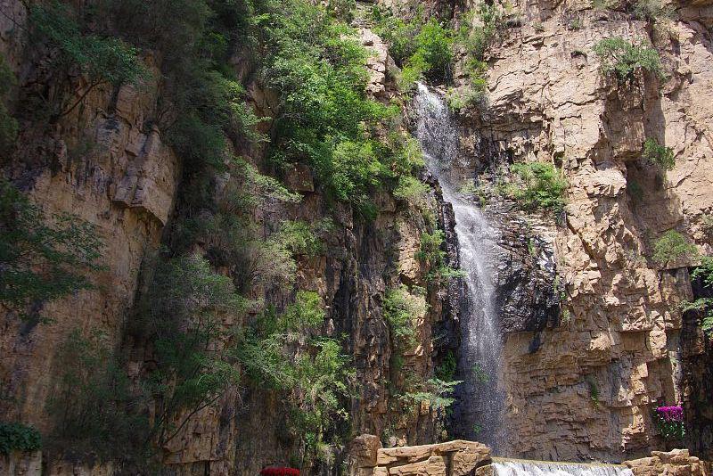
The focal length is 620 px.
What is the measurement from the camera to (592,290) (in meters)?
24.4

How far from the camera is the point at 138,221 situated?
1245 cm

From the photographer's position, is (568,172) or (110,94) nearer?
(110,94)

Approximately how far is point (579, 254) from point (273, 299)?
47.7ft

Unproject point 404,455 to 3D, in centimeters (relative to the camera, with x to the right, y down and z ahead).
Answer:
(126, 574, 1641)

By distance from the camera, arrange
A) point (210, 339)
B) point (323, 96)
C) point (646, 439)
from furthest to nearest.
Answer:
point (646, 439) > point (323, 96) > point (210, 339)

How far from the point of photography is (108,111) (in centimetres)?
1230

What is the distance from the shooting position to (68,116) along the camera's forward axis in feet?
37.4

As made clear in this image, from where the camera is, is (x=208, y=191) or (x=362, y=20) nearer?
(x=208, y=191)

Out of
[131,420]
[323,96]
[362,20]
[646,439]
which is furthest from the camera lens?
[362,20]

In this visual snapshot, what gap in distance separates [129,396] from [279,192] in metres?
7.47

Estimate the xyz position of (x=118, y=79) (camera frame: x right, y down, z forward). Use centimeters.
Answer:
(-464, -308, 1207)

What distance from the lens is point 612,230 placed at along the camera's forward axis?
25.3 m

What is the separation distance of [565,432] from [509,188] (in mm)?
10487

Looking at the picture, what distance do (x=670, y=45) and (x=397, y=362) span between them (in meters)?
21.6

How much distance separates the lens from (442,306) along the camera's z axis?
71.1 feet

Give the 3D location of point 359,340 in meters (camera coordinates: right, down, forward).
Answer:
(0.09, 3.04, 18.31)

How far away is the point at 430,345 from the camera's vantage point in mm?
20688

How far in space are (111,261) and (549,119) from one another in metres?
22.0

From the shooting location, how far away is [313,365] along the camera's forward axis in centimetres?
1602

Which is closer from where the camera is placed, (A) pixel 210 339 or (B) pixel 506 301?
(A) pixel 210 339

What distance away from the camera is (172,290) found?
12133mm

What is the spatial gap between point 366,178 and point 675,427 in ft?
51.7
